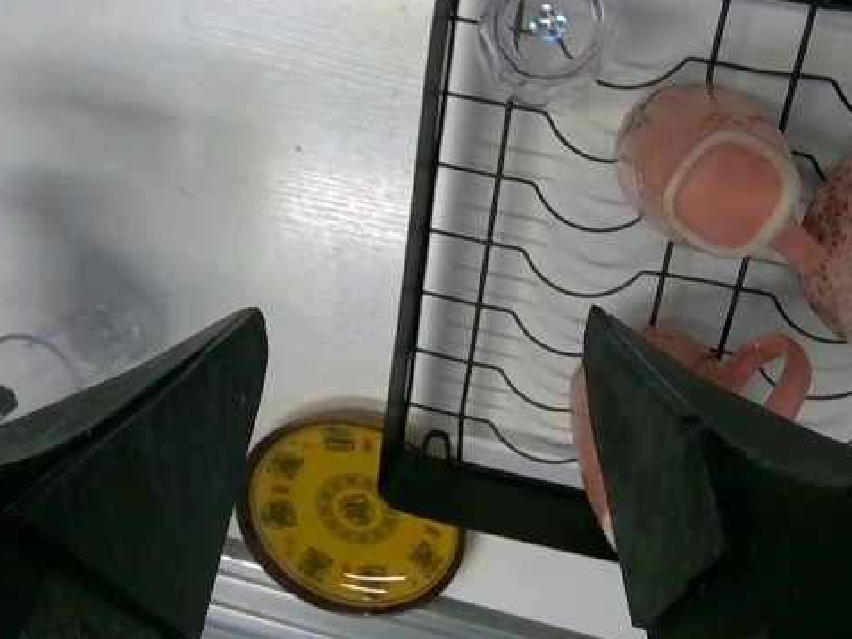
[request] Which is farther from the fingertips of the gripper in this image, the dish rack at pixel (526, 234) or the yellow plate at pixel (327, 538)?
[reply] the yellow plate
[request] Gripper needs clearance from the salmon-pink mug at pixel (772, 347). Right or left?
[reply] left
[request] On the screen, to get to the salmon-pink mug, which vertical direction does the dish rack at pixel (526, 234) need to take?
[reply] down
